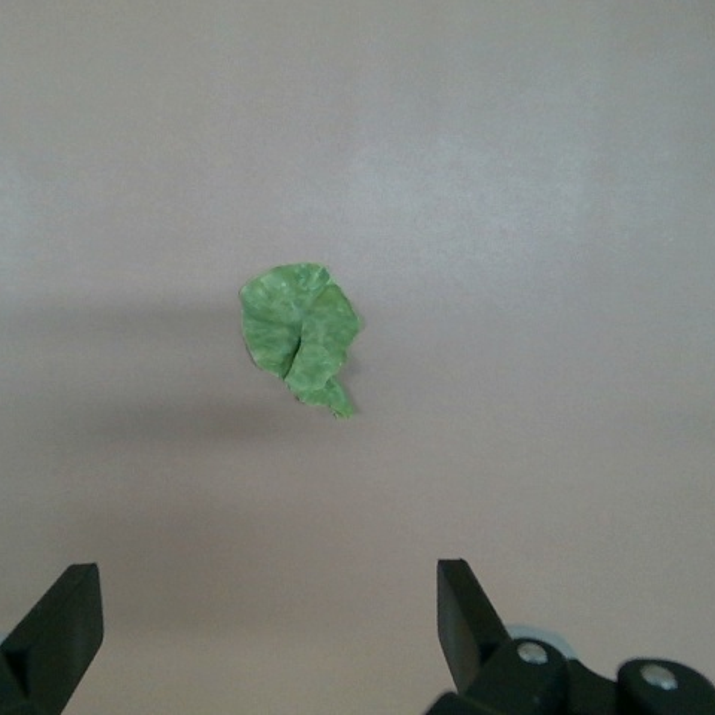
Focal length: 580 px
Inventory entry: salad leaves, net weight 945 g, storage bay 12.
Input: From where the fingers are now, what move reaches the point at pixel [301, 337]? Give all three directions. (Unit: centimeters)
Output: 0.8 cm to the right / 3.9 cm up / 35.4 cm forward
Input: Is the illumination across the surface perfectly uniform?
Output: No, the surface shows soft brighter patches as well as faint darker shadows.
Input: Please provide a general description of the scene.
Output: A single crinkled, leaf-like green item rests on a plain, pale surface. Two dark gripper fingers are visible at the lower left and lower right of the view. The rest of the surface appears empty apart from soft shadows and reflections.
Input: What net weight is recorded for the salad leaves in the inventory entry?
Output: The recorded net weight is 945 g.
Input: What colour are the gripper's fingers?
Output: The gripper's fingers are black.
